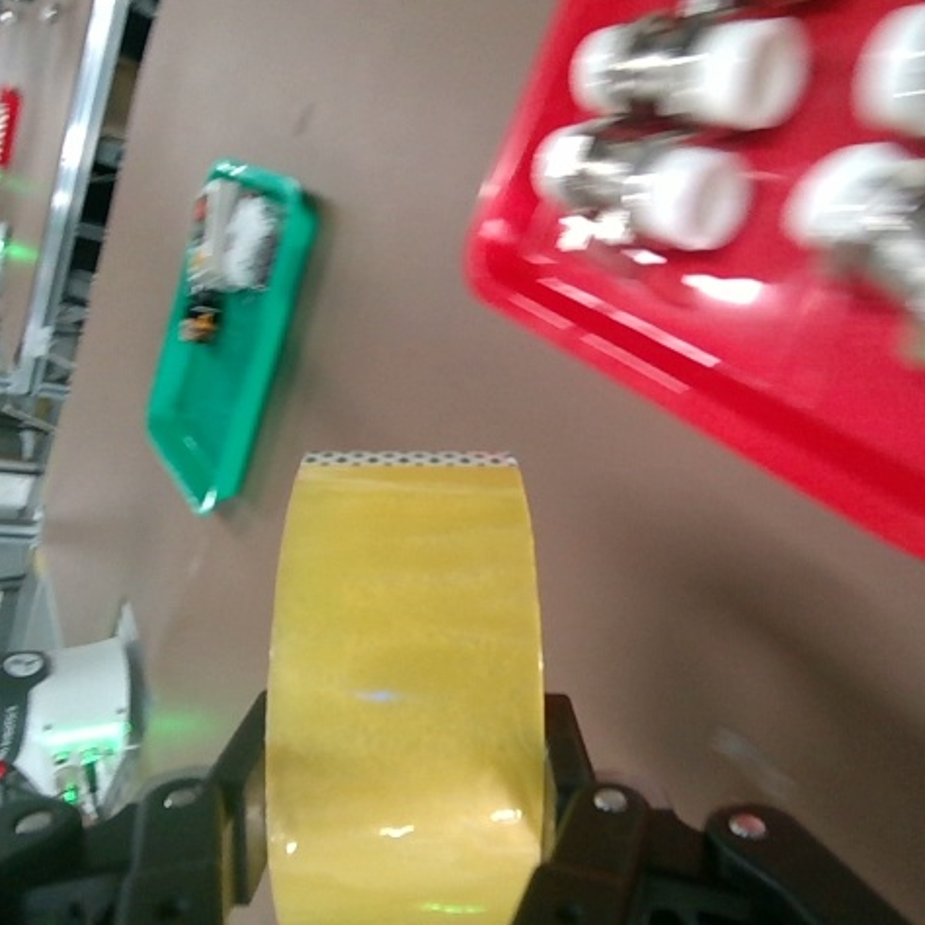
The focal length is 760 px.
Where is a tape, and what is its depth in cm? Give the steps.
Position in the image: (406, 758)
Edges: (270, 688), (541, 688)
Size in the image = 541 - 270 = 271 px
Real size ≈ 4.8 cm
Distance from the camera = focal length · real size / size in the image = 760 · 4.8 / 271 = 13.5 cm
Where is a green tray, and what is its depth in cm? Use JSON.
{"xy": [211, 387], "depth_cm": 83.4}
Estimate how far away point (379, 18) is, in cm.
64.1
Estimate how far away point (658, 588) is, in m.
0.359
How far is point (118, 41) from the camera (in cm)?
173.6
